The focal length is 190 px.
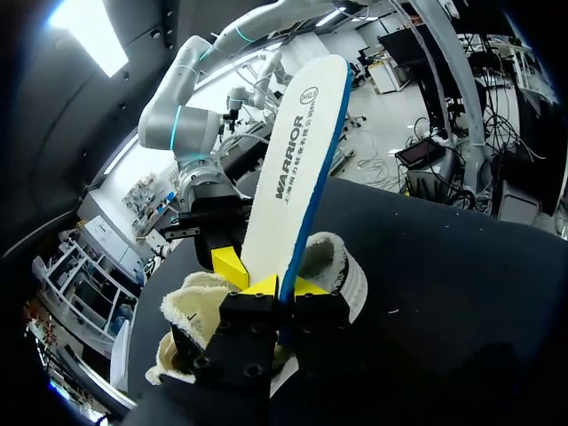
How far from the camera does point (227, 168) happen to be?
1.185 meters

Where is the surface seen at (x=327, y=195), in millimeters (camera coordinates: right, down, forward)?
(63, -20, 281)

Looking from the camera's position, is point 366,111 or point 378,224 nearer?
point 378,224

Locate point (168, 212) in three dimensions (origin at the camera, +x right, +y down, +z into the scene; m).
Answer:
(-2.766, 0.093, 3.804)

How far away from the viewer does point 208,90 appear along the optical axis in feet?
12.141

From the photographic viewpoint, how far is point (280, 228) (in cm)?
10.4

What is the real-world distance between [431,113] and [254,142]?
1.274 metres

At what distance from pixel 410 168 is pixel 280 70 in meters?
1.259

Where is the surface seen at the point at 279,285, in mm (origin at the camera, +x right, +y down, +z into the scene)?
(-4, 43, 99)

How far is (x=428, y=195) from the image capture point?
77.3cm

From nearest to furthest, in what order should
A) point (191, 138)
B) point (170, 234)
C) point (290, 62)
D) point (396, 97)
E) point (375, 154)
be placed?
point (170, 234), point (191, 138), point (375, 154), point (396, 97), point (290, 62)

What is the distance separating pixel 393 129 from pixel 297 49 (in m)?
4.443

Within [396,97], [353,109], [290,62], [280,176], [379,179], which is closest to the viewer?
[280,176]

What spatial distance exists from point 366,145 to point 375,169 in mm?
543

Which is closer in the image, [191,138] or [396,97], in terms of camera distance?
[191,138]

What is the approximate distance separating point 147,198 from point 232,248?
5012mm

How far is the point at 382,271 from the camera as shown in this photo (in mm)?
145

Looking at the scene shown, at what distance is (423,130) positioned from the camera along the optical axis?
4.775 ft

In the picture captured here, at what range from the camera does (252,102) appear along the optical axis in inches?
47.85

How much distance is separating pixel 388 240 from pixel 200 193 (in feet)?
0.720

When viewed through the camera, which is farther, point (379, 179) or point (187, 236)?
point (379, 179)

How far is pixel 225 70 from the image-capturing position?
3659mm

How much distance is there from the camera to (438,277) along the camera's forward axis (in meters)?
0.105
